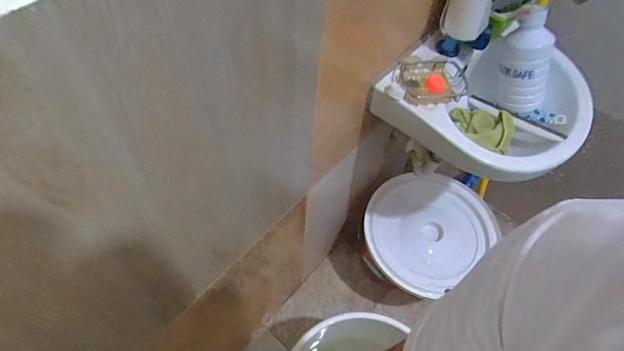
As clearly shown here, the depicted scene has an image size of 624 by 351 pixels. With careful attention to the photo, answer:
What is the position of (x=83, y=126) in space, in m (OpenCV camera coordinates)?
(-0.189, -0.040, 0.339)

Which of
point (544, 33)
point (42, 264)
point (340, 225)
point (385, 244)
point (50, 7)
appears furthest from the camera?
point (340, 225)

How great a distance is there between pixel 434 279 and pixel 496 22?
66.9 centimetres

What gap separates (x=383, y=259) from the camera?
1132mm

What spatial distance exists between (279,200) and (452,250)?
569 millimetres

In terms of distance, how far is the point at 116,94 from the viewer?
0.35m

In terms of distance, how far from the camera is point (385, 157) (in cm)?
119.0

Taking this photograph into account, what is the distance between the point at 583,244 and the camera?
22.6cm

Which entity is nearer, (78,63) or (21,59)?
(21,59)

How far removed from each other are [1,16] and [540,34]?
2.831 feet

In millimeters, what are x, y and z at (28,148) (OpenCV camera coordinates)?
(-216, -20, 312)

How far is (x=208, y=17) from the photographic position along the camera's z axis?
1.261 ft

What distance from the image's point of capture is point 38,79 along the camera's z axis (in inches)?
11.20

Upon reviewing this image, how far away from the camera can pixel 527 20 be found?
0.81 m

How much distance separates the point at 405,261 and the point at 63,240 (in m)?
0.92

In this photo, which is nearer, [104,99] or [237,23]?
[104,99]

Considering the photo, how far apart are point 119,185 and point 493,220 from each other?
1.09m

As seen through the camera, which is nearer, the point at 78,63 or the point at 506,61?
the point at 78,63

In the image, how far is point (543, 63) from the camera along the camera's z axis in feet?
2.71

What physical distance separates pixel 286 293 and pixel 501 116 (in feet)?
2.78

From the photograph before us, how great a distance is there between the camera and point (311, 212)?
135.6 centimetres

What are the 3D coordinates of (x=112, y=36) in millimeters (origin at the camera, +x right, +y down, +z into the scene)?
(-153, -107, 314)

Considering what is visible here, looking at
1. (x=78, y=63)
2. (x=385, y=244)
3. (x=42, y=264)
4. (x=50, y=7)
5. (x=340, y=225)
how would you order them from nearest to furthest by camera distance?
1. (x=50, y=7)
2. (x=78, y=63)
3. (x=42, y=264)
4. (x=385, y=244)
5. (x=340, y=225)
